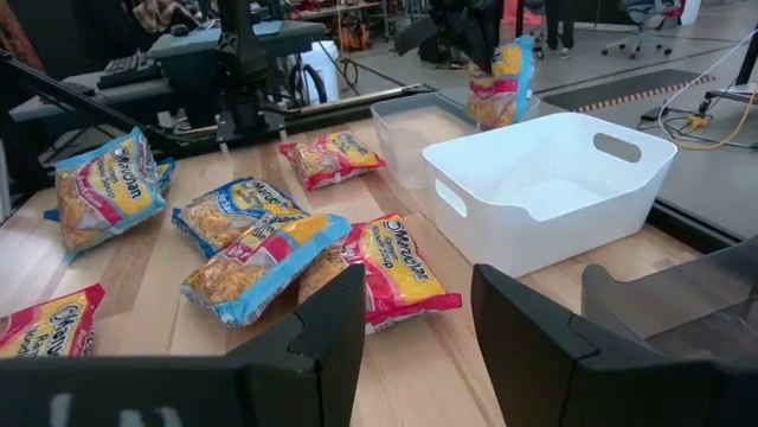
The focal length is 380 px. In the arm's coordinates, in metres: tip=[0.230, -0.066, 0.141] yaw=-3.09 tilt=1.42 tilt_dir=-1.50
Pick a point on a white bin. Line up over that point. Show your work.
White bin: pixel (539, 178)
Spot straight below the gripper: below the picture
Offset right in the picture ≈ 0.160 m
Offset up in the picture ≈ 0.338 m
Picture right, in the arm's axes = (cos(yaw), sin(yaw)) = (cos(-3.09), sin(-3.09)) = (-0.999, -0.052)
Picture up, in the arm's axes = (-sin(yaw), cos(yaw)) = (0.052, -0.999)
Move = offset right · picture right + offset up · picture up = 0.160 · (-0.999, -0.052) + 0.338 · (0.052, -0.999) = (-0.142, -0.346) m
Goal = tip + move = (0.230, -0.066) + (-0.142, -0.346) = (0.088, -0.412) m
Distance to move = √((-0.142)² + (-0.346)²) = 0.374 m
Lined up before the move (within 0.02 m)? 0.374 ≥ 0.02, so no
